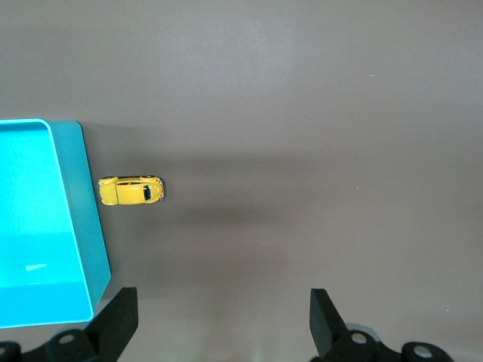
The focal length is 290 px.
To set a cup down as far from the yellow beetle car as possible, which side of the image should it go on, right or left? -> Right.
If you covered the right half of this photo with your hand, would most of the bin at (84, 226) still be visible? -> Yes.
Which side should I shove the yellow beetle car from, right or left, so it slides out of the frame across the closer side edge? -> Right.
